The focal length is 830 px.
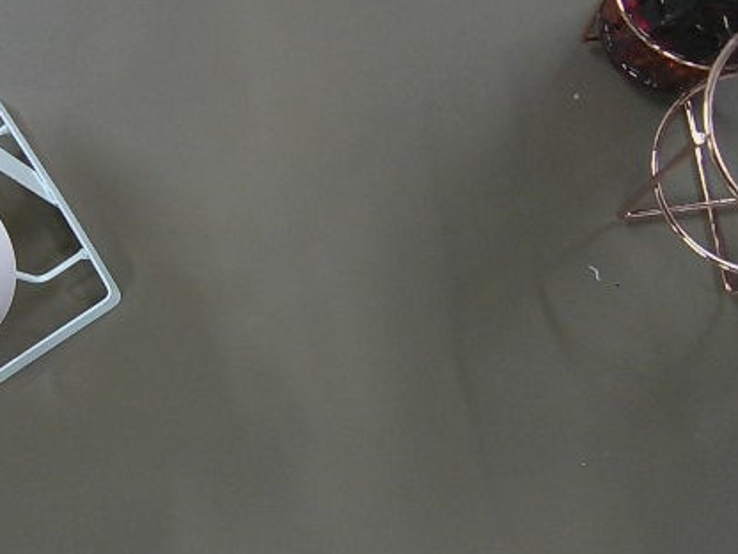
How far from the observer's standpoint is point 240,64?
41.3 centimetres

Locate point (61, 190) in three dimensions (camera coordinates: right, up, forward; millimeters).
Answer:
(-154, 43, 405)

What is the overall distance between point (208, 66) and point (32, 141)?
9.7 centimetres

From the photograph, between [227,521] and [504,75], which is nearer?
[227,521]

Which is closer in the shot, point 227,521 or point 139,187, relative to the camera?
point 227,521

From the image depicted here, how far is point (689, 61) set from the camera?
349 millimetres

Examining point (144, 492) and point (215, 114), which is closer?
point (144, 492)

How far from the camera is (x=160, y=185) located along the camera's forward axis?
404 millimetres

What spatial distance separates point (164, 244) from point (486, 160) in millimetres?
162

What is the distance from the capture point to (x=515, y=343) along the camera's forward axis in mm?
387

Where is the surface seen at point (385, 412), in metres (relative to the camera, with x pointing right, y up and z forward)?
(0.008, -0.063, 0.383)

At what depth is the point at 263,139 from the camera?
1.332 feet

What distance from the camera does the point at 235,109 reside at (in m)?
0.409

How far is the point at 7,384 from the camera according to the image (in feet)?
1.281

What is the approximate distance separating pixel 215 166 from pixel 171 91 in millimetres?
46

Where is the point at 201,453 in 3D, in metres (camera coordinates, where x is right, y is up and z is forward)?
(-0.078, -0.082, 0.383)

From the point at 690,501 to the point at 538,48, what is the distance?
0.222 meters

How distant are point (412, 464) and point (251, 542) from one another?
0.081m

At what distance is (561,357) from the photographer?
38.5 cm

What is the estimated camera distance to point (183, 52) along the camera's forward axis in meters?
0.414

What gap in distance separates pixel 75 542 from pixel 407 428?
0.162 m
